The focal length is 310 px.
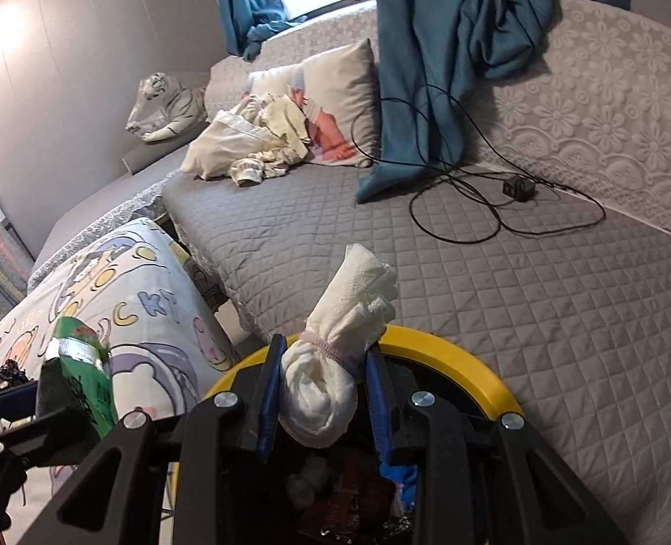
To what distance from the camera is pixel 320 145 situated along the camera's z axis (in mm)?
850

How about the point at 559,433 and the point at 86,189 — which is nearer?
the point at 559,433

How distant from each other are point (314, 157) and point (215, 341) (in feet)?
1.982

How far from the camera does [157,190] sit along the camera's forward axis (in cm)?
126.7

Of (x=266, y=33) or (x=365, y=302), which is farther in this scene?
(x=266, y=33)

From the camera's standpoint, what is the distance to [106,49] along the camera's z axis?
1.282 metres

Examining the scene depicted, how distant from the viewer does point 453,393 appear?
0.779ft

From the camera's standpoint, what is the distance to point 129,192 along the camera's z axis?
4.364 ft

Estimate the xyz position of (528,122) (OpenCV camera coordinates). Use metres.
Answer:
(0.438, -0.332, 0.523)

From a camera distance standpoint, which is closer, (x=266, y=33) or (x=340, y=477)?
(x=340, y=477)

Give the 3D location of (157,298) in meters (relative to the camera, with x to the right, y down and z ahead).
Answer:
(-0.268, 0.040, 0.403)

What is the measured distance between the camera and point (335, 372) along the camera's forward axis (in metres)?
0.103

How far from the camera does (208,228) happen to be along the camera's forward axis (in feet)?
2.374

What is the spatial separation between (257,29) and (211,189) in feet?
3.433

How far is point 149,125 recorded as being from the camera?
1664 mm

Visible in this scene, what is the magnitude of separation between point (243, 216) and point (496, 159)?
64.0 centimetres

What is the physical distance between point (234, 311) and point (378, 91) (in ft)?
2.511

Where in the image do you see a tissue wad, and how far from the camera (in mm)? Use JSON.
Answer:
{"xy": [325, 388], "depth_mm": 101}
